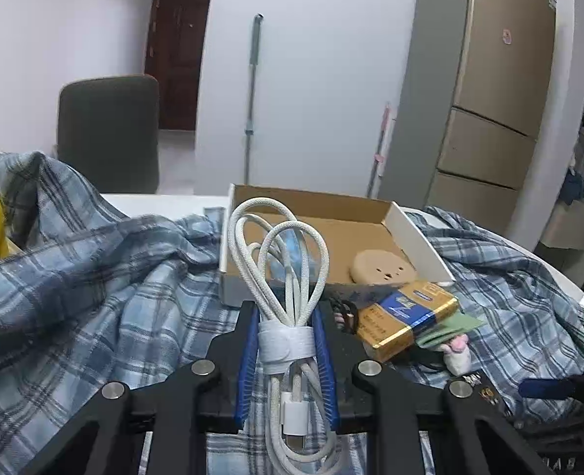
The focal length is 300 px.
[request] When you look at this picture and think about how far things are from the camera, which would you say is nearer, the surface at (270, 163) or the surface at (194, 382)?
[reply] The surface at (194, 382).
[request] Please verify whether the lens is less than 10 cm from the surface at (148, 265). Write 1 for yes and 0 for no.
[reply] 0
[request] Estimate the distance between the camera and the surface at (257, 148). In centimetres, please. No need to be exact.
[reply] 138 cm.
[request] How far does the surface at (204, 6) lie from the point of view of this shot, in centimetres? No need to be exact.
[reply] 282 cm.
